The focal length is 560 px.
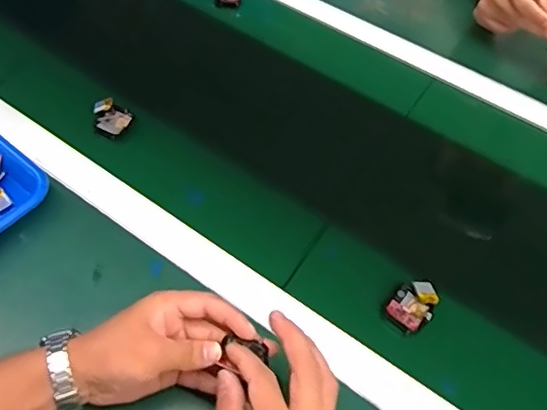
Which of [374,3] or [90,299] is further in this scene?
[374,3]

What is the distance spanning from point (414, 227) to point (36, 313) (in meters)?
0.845

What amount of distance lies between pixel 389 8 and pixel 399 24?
0.093ft

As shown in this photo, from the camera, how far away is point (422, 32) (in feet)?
2.780

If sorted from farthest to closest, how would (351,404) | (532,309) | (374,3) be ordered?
(532,309) > (374,3) > (351,404)

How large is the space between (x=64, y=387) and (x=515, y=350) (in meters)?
0.400

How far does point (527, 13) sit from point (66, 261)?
0.638 metres

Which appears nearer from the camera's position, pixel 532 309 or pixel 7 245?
pixel 7 245

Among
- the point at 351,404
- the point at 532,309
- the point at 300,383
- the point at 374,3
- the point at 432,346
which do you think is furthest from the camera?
the point at 532,309

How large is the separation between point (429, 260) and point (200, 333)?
78.7cm

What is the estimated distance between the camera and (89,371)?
400mm

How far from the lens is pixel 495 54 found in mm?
843

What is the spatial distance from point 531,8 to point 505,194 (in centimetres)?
40.4

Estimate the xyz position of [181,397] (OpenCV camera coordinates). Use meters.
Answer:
(-0.076, 0.155, 0.454)

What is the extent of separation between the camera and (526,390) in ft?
1.729

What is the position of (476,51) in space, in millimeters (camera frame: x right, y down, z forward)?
(289, -225, 846)

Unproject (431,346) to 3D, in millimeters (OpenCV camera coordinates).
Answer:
(136, 124, 527)

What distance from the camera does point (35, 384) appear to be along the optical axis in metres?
0.389

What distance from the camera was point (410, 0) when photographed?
0.855 meters

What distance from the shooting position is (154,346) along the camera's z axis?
1.289 ft

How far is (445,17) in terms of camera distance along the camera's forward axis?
851 millimetres

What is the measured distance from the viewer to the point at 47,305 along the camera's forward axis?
47.3cm
